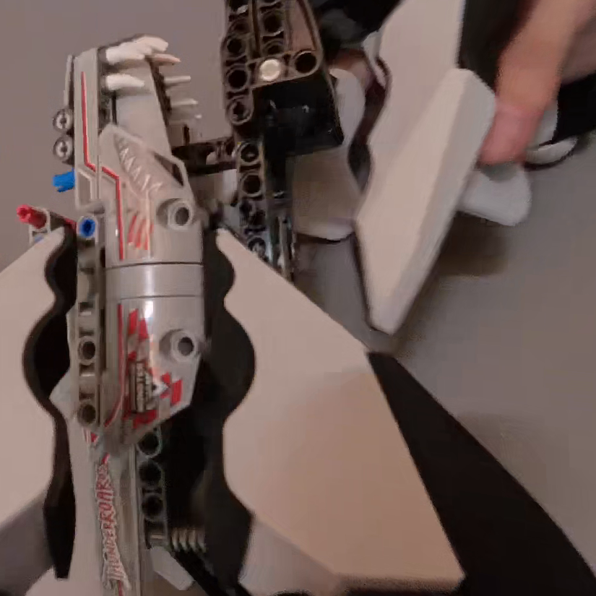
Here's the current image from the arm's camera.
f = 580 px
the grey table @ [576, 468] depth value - 213mm
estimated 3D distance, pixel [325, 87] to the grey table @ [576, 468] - 147mm
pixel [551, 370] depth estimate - 229mm
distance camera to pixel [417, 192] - 154mm
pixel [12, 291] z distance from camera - 99mm
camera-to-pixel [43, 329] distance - 92mm
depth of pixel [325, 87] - 142mm
